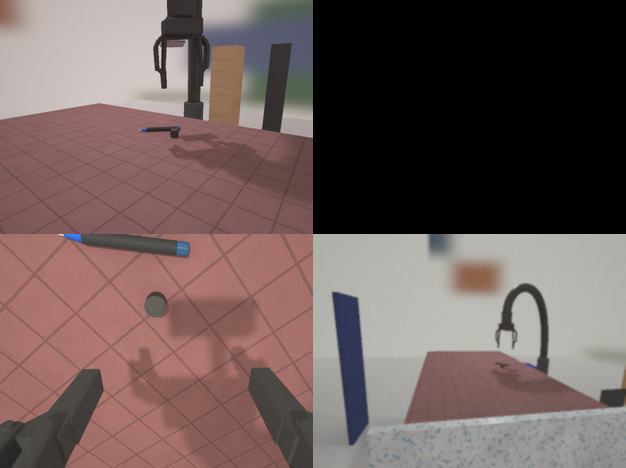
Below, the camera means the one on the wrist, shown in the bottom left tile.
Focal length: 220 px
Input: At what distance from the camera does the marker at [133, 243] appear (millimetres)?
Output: I'd say 204 mm.
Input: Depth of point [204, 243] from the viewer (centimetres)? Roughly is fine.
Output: Maybe 21 cm.
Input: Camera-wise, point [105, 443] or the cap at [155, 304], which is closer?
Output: That would be the cap at [155, 304].
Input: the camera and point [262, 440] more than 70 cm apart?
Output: no
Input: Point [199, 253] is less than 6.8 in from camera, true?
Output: no
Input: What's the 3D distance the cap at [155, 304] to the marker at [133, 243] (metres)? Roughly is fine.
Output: The distance is about 0.06 m.
